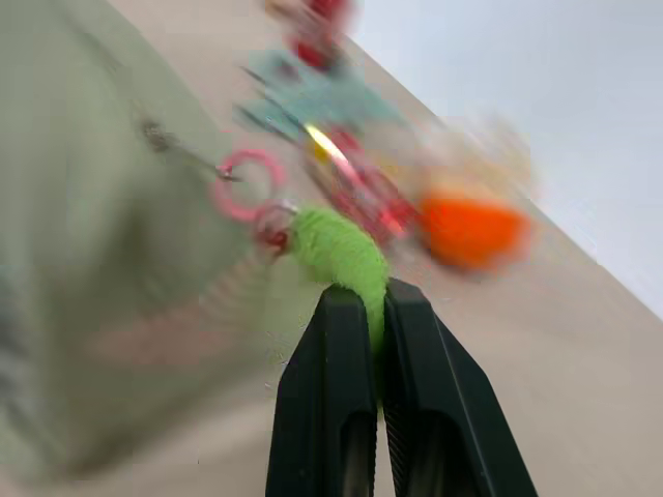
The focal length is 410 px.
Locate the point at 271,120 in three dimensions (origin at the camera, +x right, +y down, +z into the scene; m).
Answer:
(-0.055, -0.128, 0.410)

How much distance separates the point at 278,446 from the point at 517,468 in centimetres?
3.3

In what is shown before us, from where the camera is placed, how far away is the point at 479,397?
0.207 ft

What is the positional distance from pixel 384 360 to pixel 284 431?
24 millimetres

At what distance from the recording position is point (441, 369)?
0.066 metres

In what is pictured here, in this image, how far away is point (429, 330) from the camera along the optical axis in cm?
7.2

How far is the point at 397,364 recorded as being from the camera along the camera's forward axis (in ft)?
0.223

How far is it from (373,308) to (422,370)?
17 mm

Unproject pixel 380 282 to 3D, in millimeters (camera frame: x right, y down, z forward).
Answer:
(11, 7, 85)

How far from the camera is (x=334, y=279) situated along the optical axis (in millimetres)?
89

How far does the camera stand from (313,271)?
0.099 m

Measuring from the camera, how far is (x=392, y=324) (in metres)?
0.074

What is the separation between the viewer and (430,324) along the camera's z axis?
0.241ft

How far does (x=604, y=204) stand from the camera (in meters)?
0.526

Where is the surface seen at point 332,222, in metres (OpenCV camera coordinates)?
(0.001, -0.007, 0.103)
